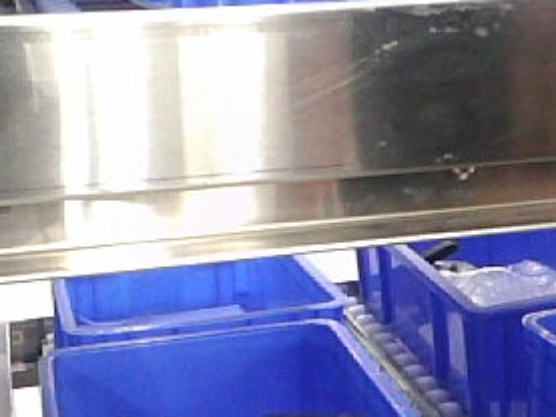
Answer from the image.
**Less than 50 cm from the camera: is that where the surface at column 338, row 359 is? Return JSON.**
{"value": false}

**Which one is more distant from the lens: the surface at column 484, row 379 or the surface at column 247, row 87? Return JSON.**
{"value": "surface at column 484, row 379"}

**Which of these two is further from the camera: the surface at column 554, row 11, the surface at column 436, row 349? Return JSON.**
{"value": "surface at column 436, row 349"}

